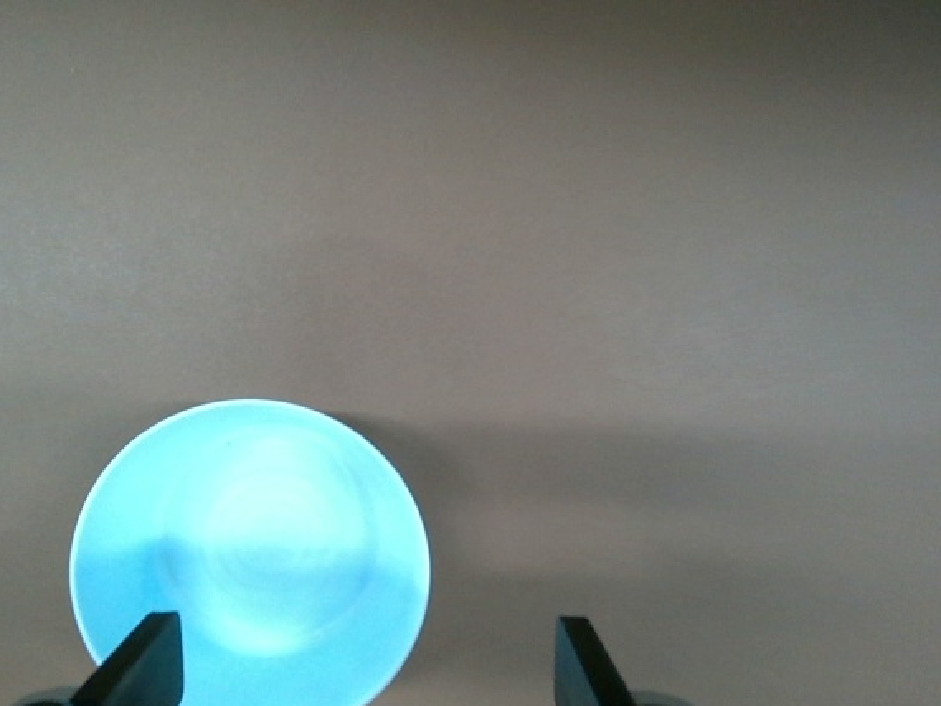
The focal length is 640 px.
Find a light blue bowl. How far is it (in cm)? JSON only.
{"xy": [253, 518], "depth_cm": 25.4}
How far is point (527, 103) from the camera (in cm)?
25.8
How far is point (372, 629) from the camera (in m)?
0.242
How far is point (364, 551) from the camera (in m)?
0.253
